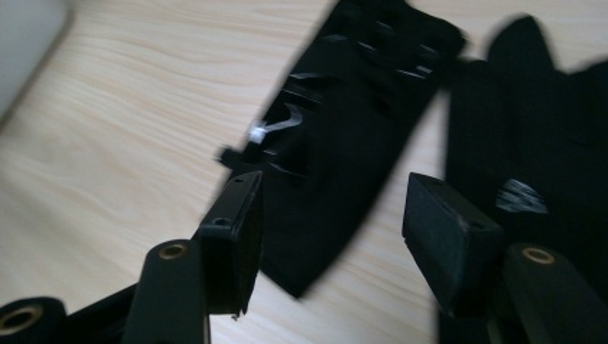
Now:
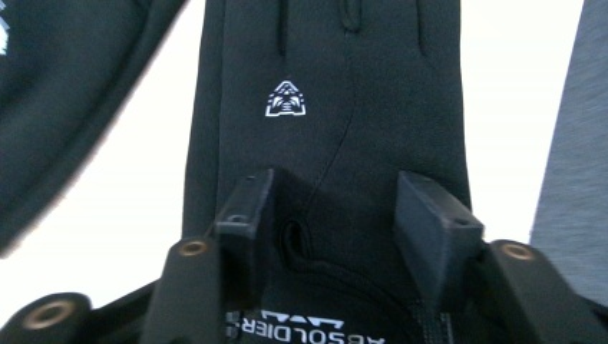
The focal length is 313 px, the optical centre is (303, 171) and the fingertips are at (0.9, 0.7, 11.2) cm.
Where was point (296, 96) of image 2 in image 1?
[531, 195]
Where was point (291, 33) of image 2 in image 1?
[522, 141]
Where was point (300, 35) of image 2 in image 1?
[530, 143]
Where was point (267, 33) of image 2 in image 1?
[496, 137]
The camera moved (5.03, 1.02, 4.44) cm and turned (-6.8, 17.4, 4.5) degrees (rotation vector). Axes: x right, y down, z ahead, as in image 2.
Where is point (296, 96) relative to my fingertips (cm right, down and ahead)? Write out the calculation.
Match in image 1: (531, 195)
Lens distortion: small
Without the rotation = (531, 195) rotated by (6.8, -17.4, -4.5) degrees = (409, 145)
Parallax in x = 409 - 296 = 113 px
Pixels from centre = 409 - 303 = 106 px
Depth = (focal length × move right - pixels from centre × move ahead) / parallax = (313 × 5.03 - 106 × 4.44) / 113 = (1574.39 - 470.64) / 113 = 1103.75 / 113 = 9.8 cm
Right of the camera = (x - centre x) × depth / focal length = (296 - 303) × 9.8 / 313 = -0.2 cm
Down from the camera = (y - centre y) × depth / focal length = (96 - 171) × 9.8 / 313 = -2.3 cm
From the fingertips = (right, down, depth) - fingertips = (-0.2, -2.3, 9.8) - (0.9, 0.7, 11.2) = (-1.1, -3.0, -1.4) cm
Would closing now pinch that exact spot? no
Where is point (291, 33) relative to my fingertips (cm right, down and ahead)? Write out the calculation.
Match in image 1: (522, 141)
Lens distortion: small
Without the rotation = (522, 141) rotated by (6.8, -17.4, -4.5) degrees = (401, 98)
Parallax in x = 401 - 291 = 110 px
Pixels from centre = 401 - 303 = 98 px
Depth = (focal length × move right - pixels from centre × move ahead) / parallax = (313 × 5.03 - 98 × 4.44) / 110 = (1574.39 - 435.12) / 110 = 1139.27 / 110 = 10.4 cm
Right of the camera = (x - centre x) × depth / focal length = (291 - 303) × 10.4 / 313 = -0.4 cm
Down from the camera = (y - centre y) × depth / focal length = (33 - 171) × 10.4 / 313 = -4.6 cm
From the fingertips = (right, down, depth) - fingertips = (-0.4, -4.6, 10.4) - (0.9, 0.7, 11.2) = (-1.3, -5.3, -0.8) cm
Would closing now pinch that exact spot? no
